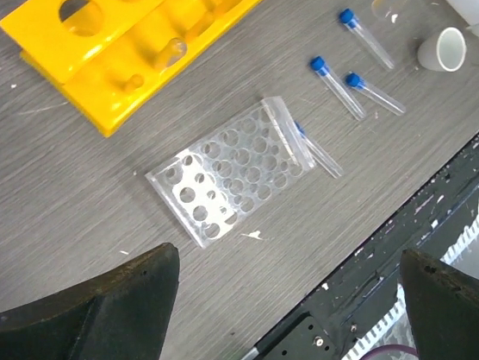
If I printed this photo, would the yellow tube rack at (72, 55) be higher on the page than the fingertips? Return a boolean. true
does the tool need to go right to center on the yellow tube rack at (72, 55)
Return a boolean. false
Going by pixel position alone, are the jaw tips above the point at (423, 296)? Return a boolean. true
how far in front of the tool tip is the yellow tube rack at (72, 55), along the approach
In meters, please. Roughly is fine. 0.11
